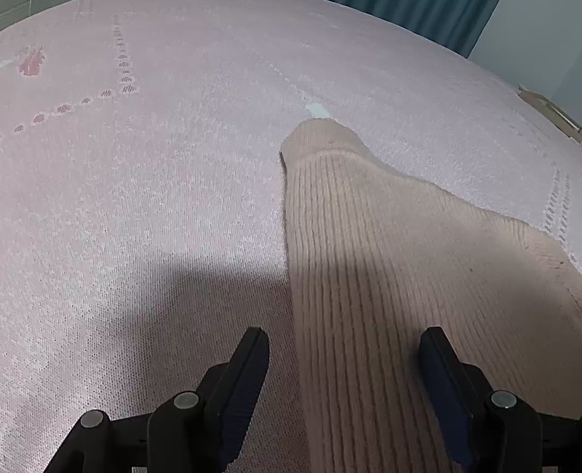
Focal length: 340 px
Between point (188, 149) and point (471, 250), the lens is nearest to point (471, 250).
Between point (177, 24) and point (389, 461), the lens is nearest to point (389, 461).
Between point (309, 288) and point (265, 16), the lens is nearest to point (309, 288).
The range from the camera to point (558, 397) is 115 millimeters.
